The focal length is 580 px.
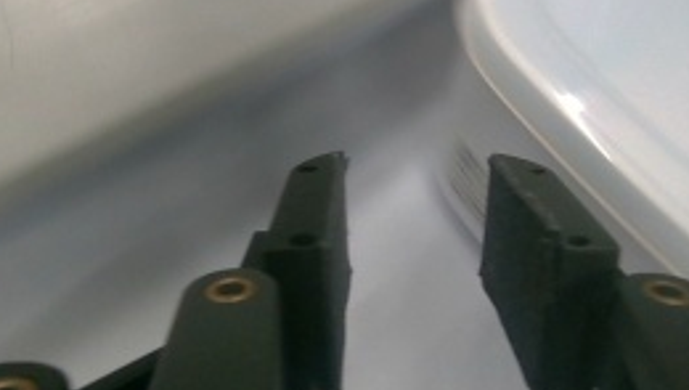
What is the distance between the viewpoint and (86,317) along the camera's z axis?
138mm

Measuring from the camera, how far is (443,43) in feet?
0.626

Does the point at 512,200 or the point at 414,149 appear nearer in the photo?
the point at 512,200

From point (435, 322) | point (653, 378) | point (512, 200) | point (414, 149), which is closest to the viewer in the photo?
point (653, 378)

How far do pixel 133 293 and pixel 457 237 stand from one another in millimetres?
84

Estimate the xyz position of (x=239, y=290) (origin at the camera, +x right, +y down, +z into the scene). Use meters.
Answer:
(-0.013, 0.012, 0.075)

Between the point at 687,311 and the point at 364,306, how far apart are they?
8.5 centimetres

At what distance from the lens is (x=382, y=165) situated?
16.5 centimetres

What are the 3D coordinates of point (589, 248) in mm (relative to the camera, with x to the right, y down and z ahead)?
(34, 7, 77)

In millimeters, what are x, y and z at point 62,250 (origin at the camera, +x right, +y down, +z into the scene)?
(-70, 14, 146)

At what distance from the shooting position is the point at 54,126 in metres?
0.148

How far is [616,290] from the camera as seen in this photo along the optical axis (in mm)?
76

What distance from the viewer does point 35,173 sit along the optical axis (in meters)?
0.142

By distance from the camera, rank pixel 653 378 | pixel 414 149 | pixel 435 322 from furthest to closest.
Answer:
pixel 414 149 → pixel 435 322 → pixel 653 378

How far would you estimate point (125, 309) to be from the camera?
0.139 m

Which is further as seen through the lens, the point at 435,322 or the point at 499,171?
the point at 435,322

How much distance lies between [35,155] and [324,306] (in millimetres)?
99

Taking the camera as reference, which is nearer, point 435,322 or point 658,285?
point 658,285

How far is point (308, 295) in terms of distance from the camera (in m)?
0.080

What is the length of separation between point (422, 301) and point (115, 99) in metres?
0.095

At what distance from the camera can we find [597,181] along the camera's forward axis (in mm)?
150

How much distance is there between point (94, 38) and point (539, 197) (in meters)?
0.130

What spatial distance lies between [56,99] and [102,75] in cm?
1.3
